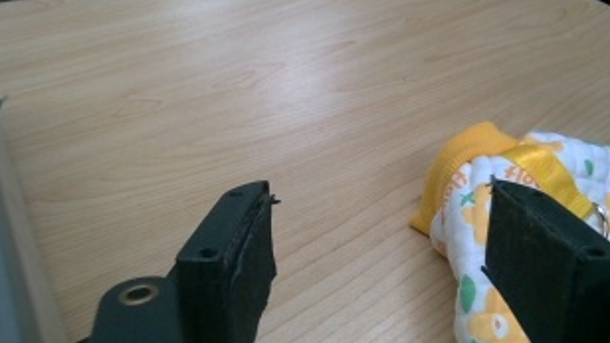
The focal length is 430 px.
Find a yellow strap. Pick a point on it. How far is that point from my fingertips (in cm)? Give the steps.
Where the fingertips would meet: pixel (373, 217), depth ≈ 11.4 cm
Yellow strap: pixel (533, 157), depth ≈ 20.3 cm
Forward = object depth − fingertip depth = 20.3 − 11.4 = 8.9 cm
Right of the fingertips ≈ 8.4 cm
Down from the fingertips ≈ -2.2 cm
Distance = √(forward² + right² + down²) = √(8.9² + 8.4² + (-2.2)²) = 12.4 cm
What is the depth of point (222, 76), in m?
0.320
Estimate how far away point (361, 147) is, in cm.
28.4
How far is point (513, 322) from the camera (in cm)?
17.0
